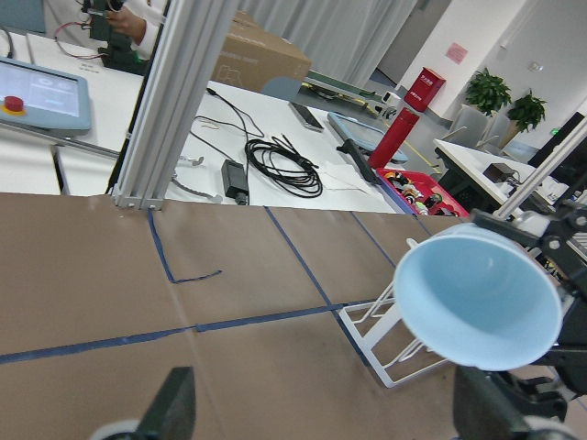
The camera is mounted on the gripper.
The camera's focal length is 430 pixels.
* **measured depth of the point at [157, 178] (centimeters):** 59.4
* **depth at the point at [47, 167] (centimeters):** 70.8
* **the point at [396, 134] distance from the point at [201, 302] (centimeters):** 102.6
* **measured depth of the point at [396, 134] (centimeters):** 138.8
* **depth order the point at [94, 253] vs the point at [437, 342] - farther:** point at [94, 253]
